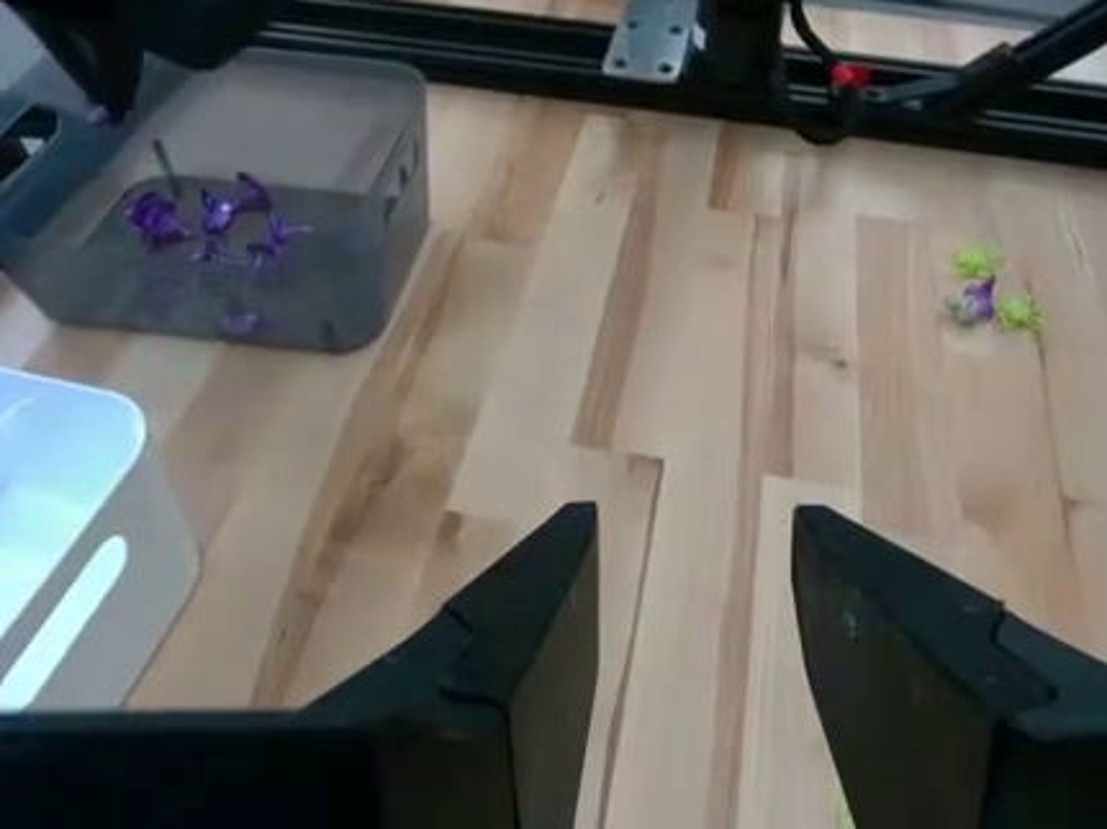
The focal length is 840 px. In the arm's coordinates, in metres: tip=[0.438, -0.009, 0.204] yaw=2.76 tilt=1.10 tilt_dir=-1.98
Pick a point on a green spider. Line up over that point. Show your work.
Green spider: at (979, 260)
Spot straight below the gripper: below the picture
Gap right in the picture ≈ 0.199 m
Gap up in the picture ≈ 0.310 m
Picture right, in the arm's axes = (cos(yaw), sin(yaw)) = (cos(2.76), sin(2.76)) = (-0.928, 0.372)
Picture up, in the arm's axes = (-sin(yaw), cos(yaw)) = (-0.372, -0.928)
Move = gap right · picture right + gap up · picture up = 0.199 · (-0.928, 0.372) + 0.310 · (-0.372, -0.928) = (-0.300, -0.214) m
New position = tip + move = (0.438, -0.009) + (-0.300, -0.214) = (0.138, -0.223) m
Length of the move = √((-0.300)² + (-0.214)²) = 0.369 m
Lined up before moving (within 0.02 m)? 0.369 ≥ 0.02, so no
